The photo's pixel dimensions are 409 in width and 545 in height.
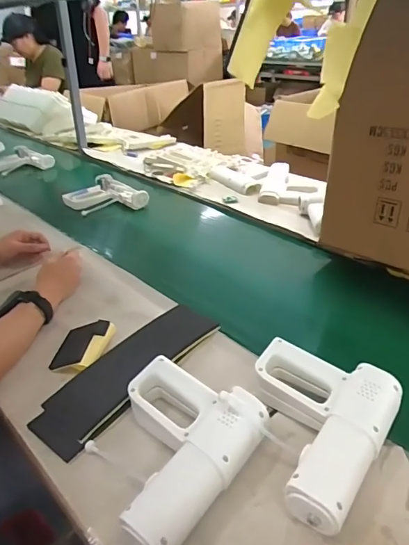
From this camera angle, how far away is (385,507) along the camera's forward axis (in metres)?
0.48

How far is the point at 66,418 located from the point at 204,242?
29.08 inches

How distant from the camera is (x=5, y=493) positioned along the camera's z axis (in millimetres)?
715

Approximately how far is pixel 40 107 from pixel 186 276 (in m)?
1.73

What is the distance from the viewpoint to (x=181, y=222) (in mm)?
1371

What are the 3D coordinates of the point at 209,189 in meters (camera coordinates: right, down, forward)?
(0.017, -0.272, 1.396)

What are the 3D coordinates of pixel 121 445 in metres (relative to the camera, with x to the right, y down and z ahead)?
(-0.112, 0.232, 0.574)

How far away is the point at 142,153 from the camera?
181.5 centimetres

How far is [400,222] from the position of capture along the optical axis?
0.81 metres

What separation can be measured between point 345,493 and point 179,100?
8.832 ft

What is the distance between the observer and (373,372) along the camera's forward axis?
1.855ft

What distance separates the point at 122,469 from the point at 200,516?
0.13m

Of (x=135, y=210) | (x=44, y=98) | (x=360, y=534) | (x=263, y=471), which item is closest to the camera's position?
(x=360, y=534)

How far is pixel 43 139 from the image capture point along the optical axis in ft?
7.60

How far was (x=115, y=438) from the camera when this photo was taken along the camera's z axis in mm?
581

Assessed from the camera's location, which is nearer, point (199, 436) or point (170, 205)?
point (199, 436)

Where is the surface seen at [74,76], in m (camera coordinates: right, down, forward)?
(-0.527, -0.794, 1.726)

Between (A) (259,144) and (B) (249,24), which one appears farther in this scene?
(A) (259,144)

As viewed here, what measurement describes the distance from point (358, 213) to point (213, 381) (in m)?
0.46

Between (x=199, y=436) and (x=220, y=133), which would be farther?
(x=220, y=133)

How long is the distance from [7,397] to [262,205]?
85.9 cm

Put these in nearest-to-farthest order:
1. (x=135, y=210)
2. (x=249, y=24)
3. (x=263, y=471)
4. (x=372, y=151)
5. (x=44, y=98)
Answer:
(x=249, y=24) → (x=263, y=471) → (x=372, y=151) → (x=135, y=210) → (x=44, y=98)

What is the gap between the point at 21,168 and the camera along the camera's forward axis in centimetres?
195.3
